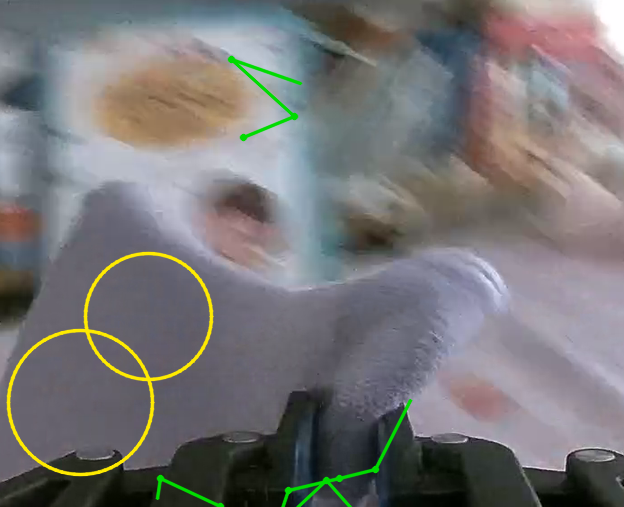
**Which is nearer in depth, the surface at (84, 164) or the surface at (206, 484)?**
The surface at (206, 484), it seems.

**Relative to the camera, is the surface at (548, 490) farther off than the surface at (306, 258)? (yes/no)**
No.

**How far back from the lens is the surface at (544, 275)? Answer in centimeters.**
The depth is 56.0 cm.

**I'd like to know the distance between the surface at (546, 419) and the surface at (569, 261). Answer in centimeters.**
Around 26.3 cm, point to point.

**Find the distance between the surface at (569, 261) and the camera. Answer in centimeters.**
I'd say 58.8 cm.

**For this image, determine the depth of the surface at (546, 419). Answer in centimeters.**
It's 36.2 cm away.

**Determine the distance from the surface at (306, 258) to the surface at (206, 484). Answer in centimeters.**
They're about 47.7 cm apart.

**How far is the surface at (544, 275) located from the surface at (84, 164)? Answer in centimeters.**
Roughly 40.5 cm.

